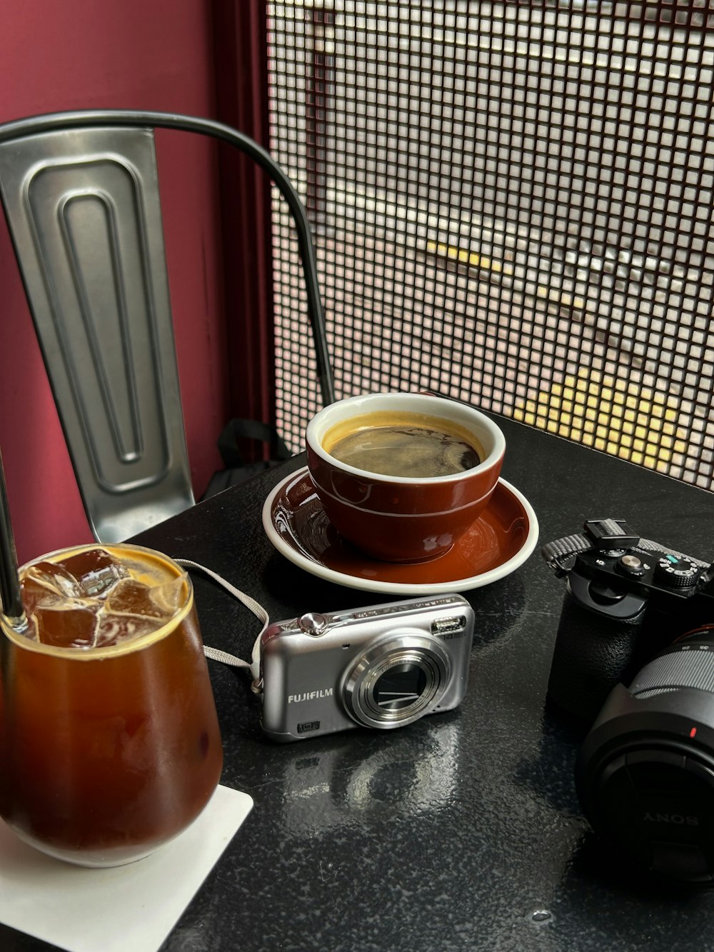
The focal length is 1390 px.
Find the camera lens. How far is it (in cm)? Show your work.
Pixel: (396, 680)
Endpoints: (348, 712), (444, 650)
Size in the image = sqrt((444 - 348)^2 + (712 - 650)^2) = 114 px
Actual size: about 5.0 cm
Depth = focal length * actual size / size in the image = 1390 * 5.0 / 114 = 61.0 cm
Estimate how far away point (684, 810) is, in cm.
53.1
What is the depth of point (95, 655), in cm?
48.7
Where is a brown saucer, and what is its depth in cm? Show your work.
Pixel: (421, 578)
Endpoints: (268, 536), (531, 551)
Size in the image = sqrt((531 - 268)^2 + (551 - 536)^2) = 263 px
Actual size: about 13.5 cm
Depth = focal length * actual size / size in the image = 1390 * 13.5 / 263 = 71.3 cm
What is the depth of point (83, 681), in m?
0.490
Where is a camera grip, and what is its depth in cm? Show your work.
Pixel: (590, 658)
Endpoints: (570, 713), (605, 616)
Size in the image = sqrt((605 - 570)^2 + (713 - 616)^2) = 103 px
Actual size: about 4.5 cm
Depth = focal length * actual size / size in the image = 1390 * 4.5 / 103 = 60.7 cm
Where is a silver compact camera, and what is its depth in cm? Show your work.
Pixel: (365, 668)
Endpoints: (264, 692), (471, 639)
Size in the image = sqrt((471 - 264)^2 + (692 - 639)^2) = 214 px
Actual size: about 9.2 cm
Depth = focal length * actual size / size in the image = 1390 * 9.2 / 214 = 59.8 cm
